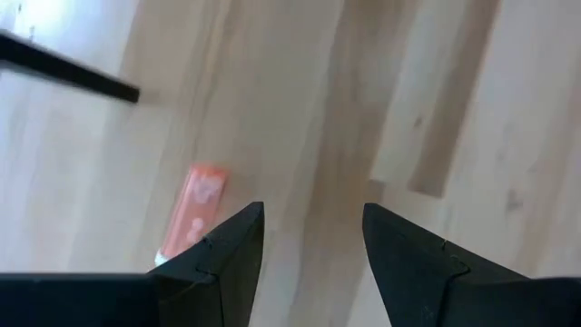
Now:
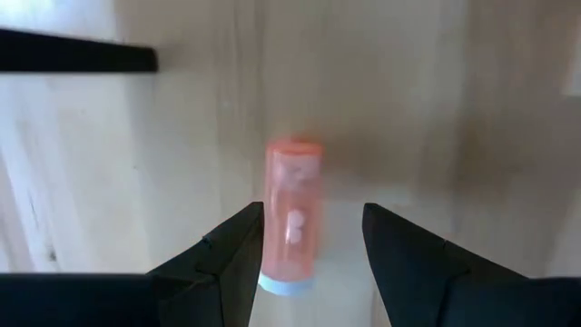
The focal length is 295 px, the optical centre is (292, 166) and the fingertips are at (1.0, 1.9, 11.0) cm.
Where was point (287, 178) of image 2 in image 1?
[198, 192]
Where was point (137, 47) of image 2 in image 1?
[128, 86]
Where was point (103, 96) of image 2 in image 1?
[90, 112]
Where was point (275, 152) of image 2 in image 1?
[195, 170]
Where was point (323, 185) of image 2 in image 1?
[222, 202]
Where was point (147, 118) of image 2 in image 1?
[116, 133]
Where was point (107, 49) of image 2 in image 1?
[105, 80]
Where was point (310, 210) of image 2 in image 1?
[207, 220]
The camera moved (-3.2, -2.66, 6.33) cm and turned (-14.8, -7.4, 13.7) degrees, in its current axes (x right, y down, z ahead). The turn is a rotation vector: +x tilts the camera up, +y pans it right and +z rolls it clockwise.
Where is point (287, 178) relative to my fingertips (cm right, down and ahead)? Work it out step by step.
In image 1: (198, 192)
Lens distortion: small
Corrected for the turn = (198, 192) rotated by (14.8, 7.4, -13.7) degrees = (238, 133)
Disparity in x = 238 - 287 = -49 px
Pixels from centre = 238 - 292 = -54 px
Depth = (focal length · move right - pixels from centre · move ahead) / disparity = (295 · (-3.2) - (-54) · 6.33) / (-49) = (-944 - (-341.82)) / (-49) = -602.18 / (-49) = 12.3 cm
Right of the camera = (x - centre x) · depth / focal length = (287 - 292) · 12.3 / 295 = -0.2 cm
Down from the camera = (y - centre y) · depth / focal length = (178 - 166) · 12.3 / 295 = 0.5 cm
Offset = (right, down, depth) - fingertips = (-0.2, 0.5, 12.3) - (1.0, 1.9, 11.0) = (-1.2, -1.4, 1.3) cm
Between the fingers? no
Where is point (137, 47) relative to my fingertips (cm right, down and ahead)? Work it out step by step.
In image 1: (128, 86)
Lens distortion: small
Corrected for the turn = (128, 86) rotated by (14.8, 7.4, -13.7) degrees = (139, 45)
Disparity in x = 139 - 137 = 2 px, too small to triangulate
Depth ≈ 12.3 cm
Right of the camera = (x - centre x) · depth / focal length = (137 - 292) · 12.3 / 295 = -6.5 cm
Down from the camera = (y - centre y) · depth / focal length = (47 - 166) · 12.3 / 295 = -5.0 cm
Offset = (right, down, depth) - fingertips = (-6.5, -5.0, 12.3) - (1.0, 1.9, 11.0) = (-7.5, -6.9, 1.3) cm
Between the fingers? no
